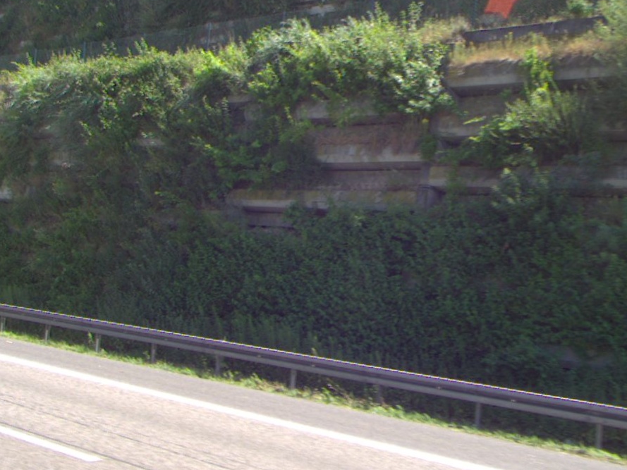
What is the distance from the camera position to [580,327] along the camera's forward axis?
13928 mm

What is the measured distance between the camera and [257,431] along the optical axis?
28.3ft

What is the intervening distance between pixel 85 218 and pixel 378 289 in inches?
433

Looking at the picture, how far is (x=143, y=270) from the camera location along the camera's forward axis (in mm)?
20215

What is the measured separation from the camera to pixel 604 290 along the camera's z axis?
13579 millimetres

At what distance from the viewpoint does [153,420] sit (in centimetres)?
848

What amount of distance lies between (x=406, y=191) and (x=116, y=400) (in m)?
9.58

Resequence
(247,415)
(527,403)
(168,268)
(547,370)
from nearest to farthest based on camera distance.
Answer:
(247,415)
(527,403)
(547,370)
(168,268)

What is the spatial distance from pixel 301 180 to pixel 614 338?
8.98 meters

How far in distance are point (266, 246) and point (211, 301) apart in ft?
6.79

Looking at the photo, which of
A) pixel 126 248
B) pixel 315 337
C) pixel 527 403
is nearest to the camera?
pixel 527 403

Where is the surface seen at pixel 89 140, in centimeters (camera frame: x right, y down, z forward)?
(-750, -299, 2382)

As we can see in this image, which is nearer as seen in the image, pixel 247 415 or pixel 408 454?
pixel 408 454

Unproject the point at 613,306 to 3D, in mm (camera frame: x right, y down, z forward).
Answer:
(5756, 1318, 13258)

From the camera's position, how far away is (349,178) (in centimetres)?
1924

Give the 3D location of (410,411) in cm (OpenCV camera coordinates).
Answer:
(199, 347, 1393)

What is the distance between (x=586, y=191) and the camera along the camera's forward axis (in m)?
14.7

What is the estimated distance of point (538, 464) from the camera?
29.3 feet

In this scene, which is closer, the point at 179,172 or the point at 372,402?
the point at 372,402

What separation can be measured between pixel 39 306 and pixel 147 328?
5200 mm

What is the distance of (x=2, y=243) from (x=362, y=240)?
14249 mm

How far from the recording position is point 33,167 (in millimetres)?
25055

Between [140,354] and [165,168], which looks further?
[165,168]
